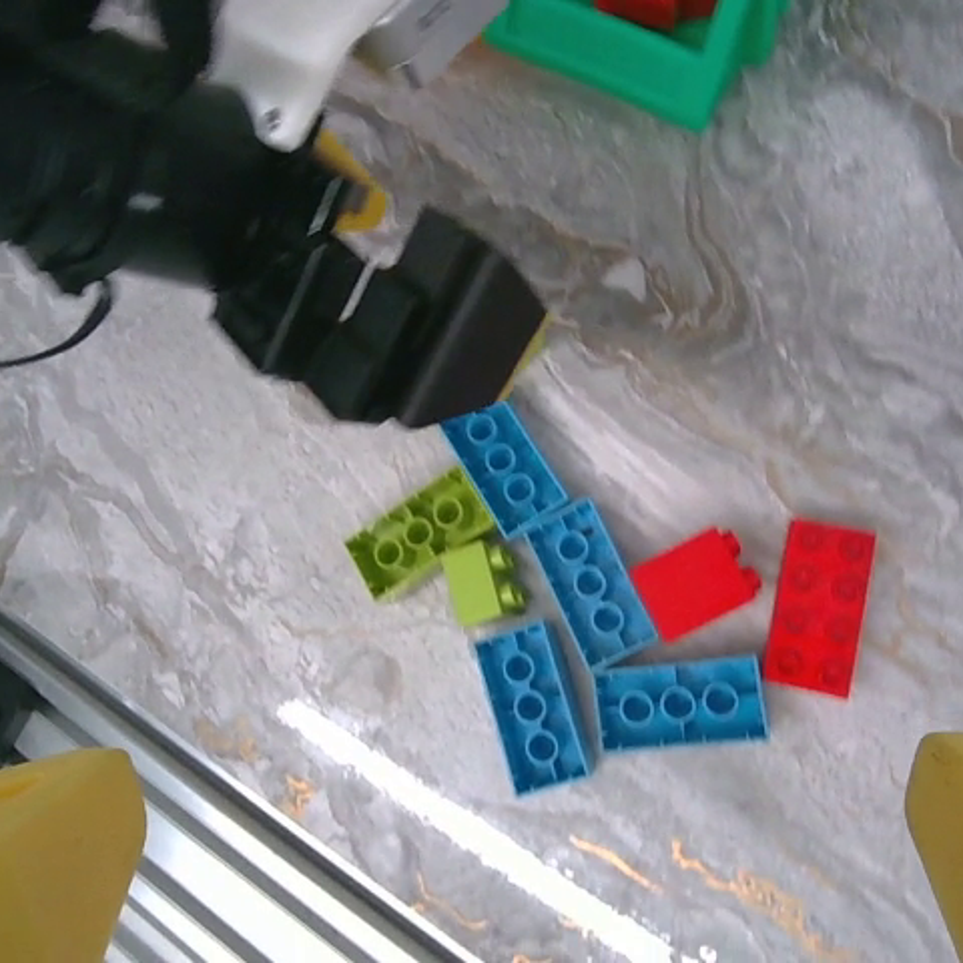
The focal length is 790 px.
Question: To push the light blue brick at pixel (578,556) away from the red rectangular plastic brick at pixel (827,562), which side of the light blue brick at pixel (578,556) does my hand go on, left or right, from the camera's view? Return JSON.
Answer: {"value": "right"}

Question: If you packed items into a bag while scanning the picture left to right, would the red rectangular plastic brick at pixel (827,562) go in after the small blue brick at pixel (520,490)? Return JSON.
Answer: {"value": "yes"}

